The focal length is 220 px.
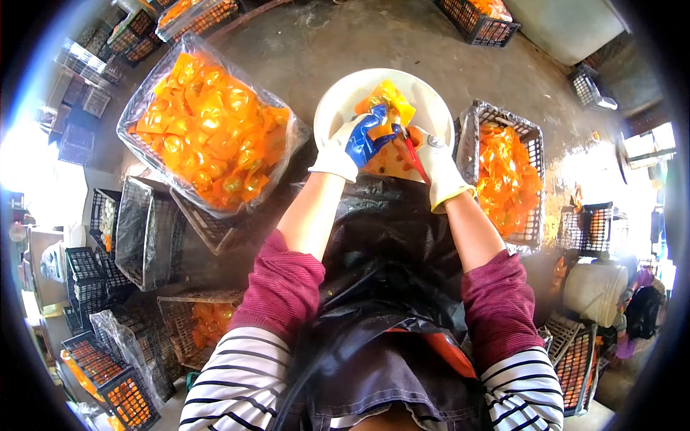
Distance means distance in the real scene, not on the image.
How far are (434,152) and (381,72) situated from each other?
267mm

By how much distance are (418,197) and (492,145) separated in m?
0.401

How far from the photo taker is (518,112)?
0.749m

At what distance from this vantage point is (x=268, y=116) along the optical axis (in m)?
0.506

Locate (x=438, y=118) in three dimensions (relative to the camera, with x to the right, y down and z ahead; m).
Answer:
(0.224, -0.223, 0.476)

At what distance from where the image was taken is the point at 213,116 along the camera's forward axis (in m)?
0.430

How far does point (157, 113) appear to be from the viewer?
349 mm

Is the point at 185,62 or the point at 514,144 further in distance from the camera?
the point at 514,144

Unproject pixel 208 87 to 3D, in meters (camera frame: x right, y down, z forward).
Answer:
(-0.339, -0.301, 0.406)

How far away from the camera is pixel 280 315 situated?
0.206 metres

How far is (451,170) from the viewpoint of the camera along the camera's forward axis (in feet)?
1.079

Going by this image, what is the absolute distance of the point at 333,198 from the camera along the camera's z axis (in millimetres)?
333

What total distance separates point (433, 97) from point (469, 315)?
0.467m

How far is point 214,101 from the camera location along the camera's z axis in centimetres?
42.5

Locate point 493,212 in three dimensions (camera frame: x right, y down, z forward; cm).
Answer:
(47.4, 1.0, 60.4)

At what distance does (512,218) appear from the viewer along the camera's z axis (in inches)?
23.12

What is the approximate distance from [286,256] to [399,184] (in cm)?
25.2

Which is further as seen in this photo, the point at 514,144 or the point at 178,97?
the point at 514,144

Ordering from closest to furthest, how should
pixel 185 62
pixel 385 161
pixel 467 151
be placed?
pixel 185 62 < pixel 467 151 < pixel 385 161

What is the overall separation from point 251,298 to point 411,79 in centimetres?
54.7

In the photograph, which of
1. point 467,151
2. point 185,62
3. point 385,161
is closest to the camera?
point 185,62

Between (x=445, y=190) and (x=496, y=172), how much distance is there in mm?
394
